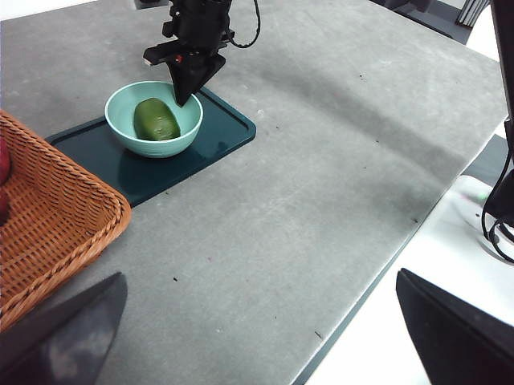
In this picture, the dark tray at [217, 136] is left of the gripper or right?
left
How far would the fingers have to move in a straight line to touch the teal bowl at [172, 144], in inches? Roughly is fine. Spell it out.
fifteen inches
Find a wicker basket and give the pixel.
[47, 208]
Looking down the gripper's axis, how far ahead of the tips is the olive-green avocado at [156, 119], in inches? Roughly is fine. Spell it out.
fifteen inches
